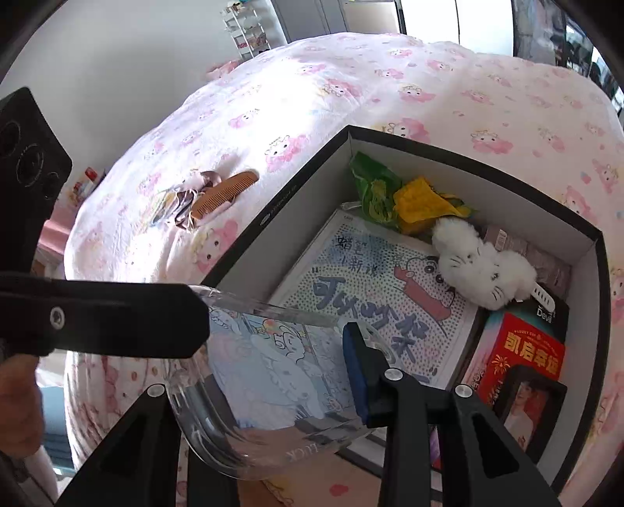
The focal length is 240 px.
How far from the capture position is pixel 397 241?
0.215 metres

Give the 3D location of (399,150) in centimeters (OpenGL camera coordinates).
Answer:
(8.7, 11.3, -20.6)

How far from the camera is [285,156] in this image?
0.343 meters

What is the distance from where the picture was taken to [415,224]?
0.197 m

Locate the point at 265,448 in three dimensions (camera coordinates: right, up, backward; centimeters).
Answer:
(-1.6, -6.3, -6.5)

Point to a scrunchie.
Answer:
(187, 199)

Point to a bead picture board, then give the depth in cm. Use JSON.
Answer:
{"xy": [374, 289], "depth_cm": 19.8}

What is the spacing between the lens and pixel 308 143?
343 millimetres

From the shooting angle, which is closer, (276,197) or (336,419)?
(336,419)

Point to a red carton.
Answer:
(527,351)

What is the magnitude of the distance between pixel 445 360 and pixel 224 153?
0.458 metres

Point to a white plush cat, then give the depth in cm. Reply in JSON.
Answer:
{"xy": [480, 269], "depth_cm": 14.8}

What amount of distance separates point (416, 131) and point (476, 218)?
0.193 metres

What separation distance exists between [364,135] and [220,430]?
0.257 m

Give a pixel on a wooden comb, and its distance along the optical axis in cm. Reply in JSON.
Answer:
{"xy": [222, 195], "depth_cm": 33.3}

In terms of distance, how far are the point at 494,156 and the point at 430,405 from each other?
1.191 ft

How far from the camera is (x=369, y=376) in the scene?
0.265 feet

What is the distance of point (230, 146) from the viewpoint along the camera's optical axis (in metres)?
0.407

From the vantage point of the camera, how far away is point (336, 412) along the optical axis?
0.282 feet

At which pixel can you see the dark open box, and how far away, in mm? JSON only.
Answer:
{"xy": [272, 218], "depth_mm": 200}

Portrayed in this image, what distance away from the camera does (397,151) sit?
208mm

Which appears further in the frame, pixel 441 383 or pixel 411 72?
pixel 411 72

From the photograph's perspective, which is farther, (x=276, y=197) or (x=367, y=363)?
(x=276, y=197)
